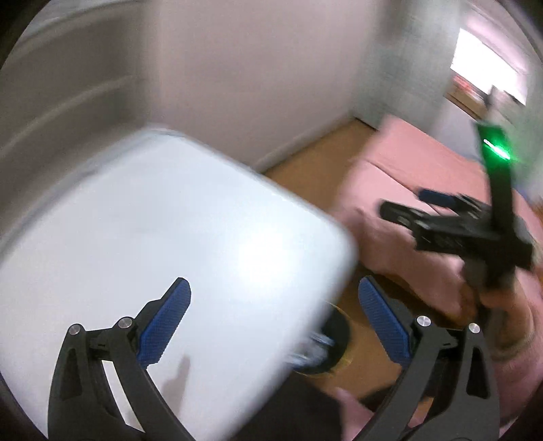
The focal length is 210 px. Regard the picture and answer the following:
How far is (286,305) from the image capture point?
0.176 metres

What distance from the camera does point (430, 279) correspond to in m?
0.511

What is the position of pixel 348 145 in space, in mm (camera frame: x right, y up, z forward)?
(766, 766, 1862)

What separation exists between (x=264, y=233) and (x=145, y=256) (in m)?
0.128

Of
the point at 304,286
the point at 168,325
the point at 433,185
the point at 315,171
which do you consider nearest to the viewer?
the point at 168,325

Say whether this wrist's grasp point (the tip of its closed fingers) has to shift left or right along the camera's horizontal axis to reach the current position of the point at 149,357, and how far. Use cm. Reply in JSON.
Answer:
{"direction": "left", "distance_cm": 4.3}

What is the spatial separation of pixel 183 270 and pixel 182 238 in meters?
0.038

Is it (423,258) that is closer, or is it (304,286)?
(304,286)

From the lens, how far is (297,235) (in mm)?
227

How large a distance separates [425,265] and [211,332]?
0.635m

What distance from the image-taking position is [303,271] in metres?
0.200

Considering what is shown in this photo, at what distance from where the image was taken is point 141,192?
232 millimetres

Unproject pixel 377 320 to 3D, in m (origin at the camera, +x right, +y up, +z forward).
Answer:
(0.048, -0.045, 0.078)

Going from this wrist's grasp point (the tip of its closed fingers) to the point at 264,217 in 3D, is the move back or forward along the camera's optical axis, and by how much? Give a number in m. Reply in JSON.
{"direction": "forward", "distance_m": 0.106}

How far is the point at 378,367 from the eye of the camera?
0.636 metres

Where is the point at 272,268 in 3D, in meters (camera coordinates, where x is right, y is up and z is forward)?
(0.001, -0.045, 0.197)

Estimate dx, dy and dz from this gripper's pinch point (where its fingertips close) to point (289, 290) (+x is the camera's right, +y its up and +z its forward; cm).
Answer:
(1.7, -2.8, 5.5)

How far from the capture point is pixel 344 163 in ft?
5.241

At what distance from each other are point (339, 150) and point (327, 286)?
1.785 meters

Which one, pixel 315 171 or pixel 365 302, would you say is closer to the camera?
pixel 365 302

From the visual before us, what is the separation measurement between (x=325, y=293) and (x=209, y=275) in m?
0.112

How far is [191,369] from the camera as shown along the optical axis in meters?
0.126

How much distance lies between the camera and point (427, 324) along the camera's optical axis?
0.055 meters

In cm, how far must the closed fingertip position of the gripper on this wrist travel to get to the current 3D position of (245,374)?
8.8

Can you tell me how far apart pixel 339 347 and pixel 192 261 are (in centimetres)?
65.1

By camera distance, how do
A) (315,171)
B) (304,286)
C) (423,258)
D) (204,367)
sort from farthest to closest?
(315,171) > (423,258) > (304,286) > (204,367)

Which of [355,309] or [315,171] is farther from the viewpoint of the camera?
[315,171]
